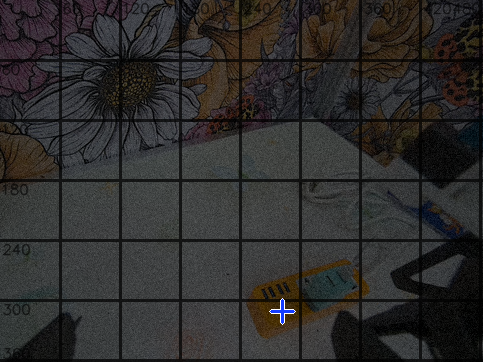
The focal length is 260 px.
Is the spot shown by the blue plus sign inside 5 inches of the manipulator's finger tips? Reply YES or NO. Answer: NO.
